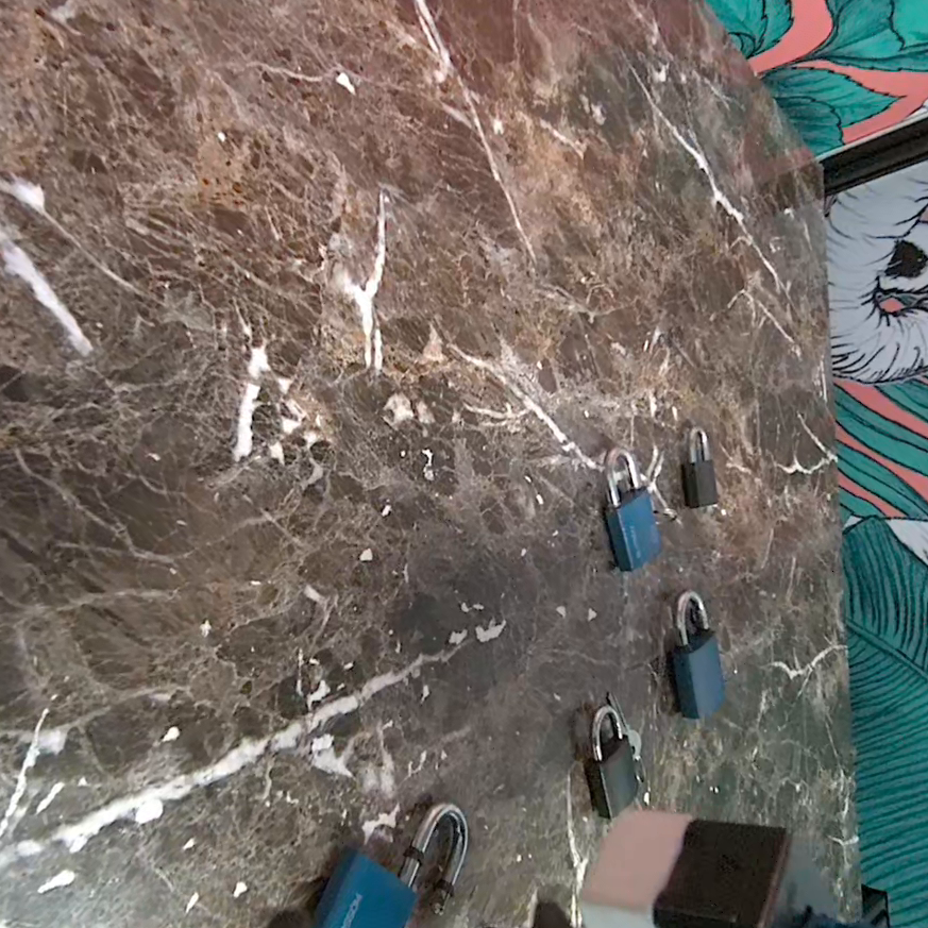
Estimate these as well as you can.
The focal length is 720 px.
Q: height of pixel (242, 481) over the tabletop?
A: approx. 0.0cm
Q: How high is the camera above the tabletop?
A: approx. 20.8cm
